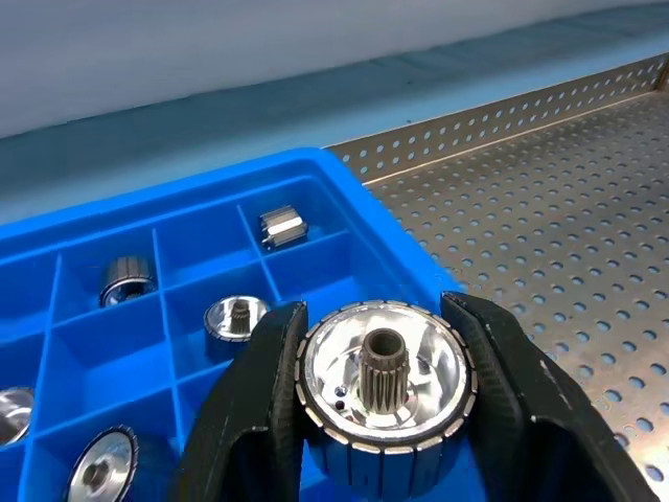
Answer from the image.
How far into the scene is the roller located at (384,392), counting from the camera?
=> around 7.7 cm
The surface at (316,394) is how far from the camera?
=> around 7.9 cm
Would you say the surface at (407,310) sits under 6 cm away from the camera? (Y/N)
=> N
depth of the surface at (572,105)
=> around 38.3 cm
